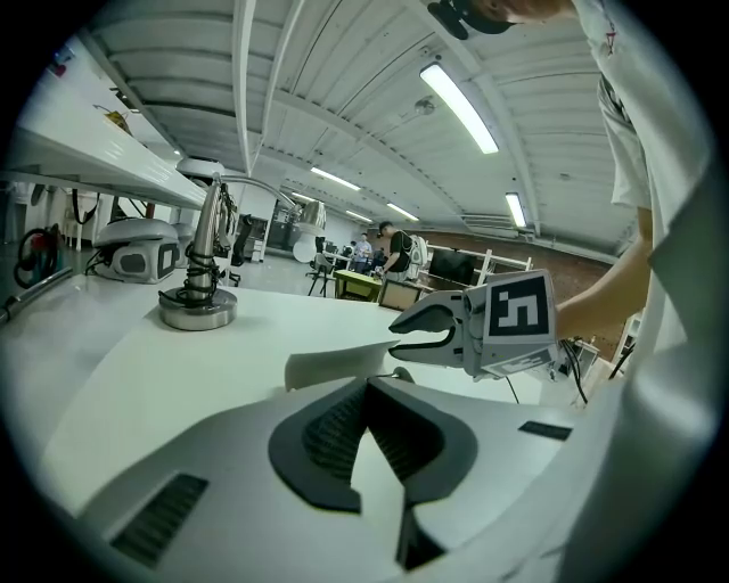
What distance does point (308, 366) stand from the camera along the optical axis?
184 mm

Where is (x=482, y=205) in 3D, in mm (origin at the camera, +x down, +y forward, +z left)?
(-1932, 3281, -2747)

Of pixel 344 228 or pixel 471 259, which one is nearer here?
pixel 471 259

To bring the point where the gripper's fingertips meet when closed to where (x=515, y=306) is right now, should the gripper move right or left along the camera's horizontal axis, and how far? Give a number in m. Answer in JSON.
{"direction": "right", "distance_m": 0.127}

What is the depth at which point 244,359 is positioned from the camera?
199 mm

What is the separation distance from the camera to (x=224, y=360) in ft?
0.59

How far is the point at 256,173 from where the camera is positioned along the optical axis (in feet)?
11.60

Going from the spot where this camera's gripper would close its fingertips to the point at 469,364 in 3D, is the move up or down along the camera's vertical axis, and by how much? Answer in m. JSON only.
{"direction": "down", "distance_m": 0.027}

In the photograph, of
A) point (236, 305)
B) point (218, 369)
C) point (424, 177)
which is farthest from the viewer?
point (424, 177)

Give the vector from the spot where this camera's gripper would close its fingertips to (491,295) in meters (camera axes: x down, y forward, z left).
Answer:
(-0.047, 0.035, -0.117)

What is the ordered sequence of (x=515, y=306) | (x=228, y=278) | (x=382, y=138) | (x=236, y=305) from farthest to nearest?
(x=382, y=138) > (x=228, y=278) > (x=236, y=305) > (x=515, y=306)

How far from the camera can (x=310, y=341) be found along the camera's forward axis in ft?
0.99

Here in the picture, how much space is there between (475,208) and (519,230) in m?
1.21

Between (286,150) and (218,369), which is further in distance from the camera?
(286,150)

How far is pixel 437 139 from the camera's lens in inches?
74.32

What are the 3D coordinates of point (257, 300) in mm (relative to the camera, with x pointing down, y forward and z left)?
(28, 398, 268)

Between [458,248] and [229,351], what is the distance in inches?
209.45

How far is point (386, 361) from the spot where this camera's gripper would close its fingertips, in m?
0.21

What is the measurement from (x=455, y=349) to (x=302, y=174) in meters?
5.32

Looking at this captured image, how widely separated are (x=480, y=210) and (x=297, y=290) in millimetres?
4537

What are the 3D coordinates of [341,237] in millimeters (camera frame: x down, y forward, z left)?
(-1448, 4678, 619)

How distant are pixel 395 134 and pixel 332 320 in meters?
2.99

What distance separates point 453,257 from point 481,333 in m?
4.66

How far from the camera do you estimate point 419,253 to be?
2.33 meters

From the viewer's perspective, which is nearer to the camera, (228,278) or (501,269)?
(228,278)

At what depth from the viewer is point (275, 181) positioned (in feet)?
12.70

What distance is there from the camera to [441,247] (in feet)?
14.90
